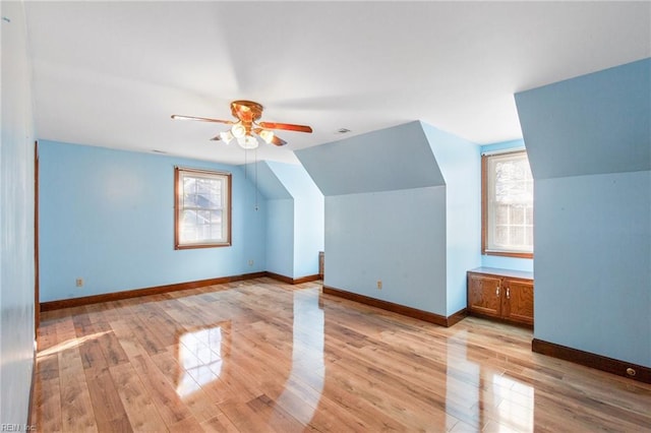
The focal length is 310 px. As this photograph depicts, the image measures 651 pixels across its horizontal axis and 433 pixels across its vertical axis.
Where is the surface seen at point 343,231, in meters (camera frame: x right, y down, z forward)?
(0.30, 0.24, 5.09)

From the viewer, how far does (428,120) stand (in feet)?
10.7

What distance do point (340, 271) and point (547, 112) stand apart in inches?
138

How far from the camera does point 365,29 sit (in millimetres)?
1722

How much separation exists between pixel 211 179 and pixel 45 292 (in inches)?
116

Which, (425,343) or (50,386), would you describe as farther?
(425,343)

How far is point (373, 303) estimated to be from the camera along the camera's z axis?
14.9 ft

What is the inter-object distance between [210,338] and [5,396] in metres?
2.46

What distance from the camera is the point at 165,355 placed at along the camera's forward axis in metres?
2.92

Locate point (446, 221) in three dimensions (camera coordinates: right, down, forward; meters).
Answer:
(1.48, 0.06, 3.76)

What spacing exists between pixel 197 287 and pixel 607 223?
5820mm

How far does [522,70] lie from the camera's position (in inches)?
85.6

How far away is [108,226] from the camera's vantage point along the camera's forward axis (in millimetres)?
4750

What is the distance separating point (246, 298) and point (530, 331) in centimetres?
393

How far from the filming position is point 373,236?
4.59m

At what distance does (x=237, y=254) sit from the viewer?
6.27 meters

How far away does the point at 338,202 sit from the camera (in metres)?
5.19

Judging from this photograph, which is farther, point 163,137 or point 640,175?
point 163,137

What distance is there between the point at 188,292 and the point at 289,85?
428 centimetres

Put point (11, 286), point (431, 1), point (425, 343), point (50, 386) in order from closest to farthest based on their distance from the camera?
point (11, 286), point (431, 1), point (50, 386), point (425, 343)

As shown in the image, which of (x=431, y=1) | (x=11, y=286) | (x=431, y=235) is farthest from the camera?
(x=431, y=235)

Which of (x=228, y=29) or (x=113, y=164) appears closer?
(x=228, y=29)

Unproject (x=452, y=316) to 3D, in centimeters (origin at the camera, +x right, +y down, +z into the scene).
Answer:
(157, 124, 380)
